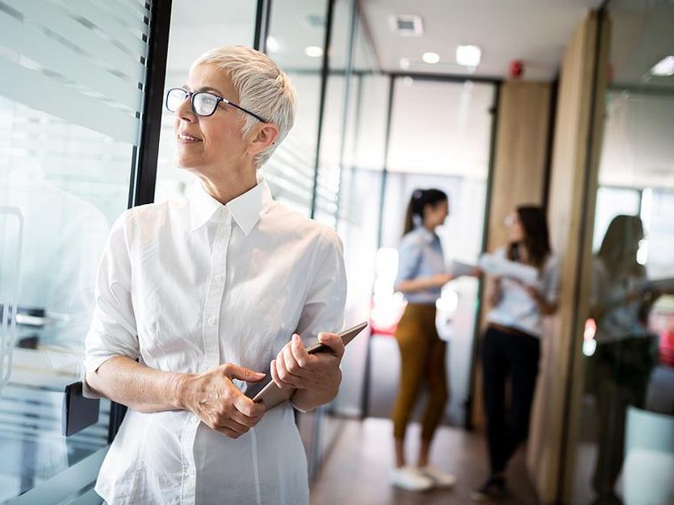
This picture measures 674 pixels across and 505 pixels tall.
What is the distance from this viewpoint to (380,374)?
6188 millimetres

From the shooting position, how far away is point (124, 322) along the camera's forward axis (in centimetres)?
124

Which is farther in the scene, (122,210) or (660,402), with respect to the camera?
(660,402)

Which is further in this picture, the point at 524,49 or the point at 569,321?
the point at 524,49

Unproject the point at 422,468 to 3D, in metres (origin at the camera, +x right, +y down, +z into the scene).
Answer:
(0.55, 1.39, 4.23)

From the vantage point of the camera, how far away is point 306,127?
3007mm

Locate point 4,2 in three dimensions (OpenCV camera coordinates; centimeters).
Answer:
(-53, -40, 105)

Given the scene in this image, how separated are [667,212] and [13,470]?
238 cm

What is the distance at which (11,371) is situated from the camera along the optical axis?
115 cm

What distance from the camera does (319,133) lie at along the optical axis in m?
3.32

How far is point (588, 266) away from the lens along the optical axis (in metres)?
3.91

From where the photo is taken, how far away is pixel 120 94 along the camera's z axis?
4.69 ft

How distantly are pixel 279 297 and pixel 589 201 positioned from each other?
3.20 meters

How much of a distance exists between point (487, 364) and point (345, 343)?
3120 millimetres

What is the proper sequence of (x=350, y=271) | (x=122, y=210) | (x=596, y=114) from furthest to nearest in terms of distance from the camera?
1. (x=350, y=271)
2. (x=596, y=114)
3. (x=122, y=210)

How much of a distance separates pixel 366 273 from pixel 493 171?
1487mm

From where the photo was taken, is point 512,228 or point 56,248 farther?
point 512,228

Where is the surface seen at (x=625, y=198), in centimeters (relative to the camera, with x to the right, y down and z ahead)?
(143, -27, 324)

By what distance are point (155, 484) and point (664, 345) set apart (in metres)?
2.01

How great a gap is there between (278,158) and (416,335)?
2.00 metres

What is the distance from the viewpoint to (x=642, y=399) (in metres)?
2.73

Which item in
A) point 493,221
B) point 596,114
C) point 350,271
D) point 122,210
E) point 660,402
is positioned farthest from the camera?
point 493,221

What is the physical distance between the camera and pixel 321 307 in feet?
4.38
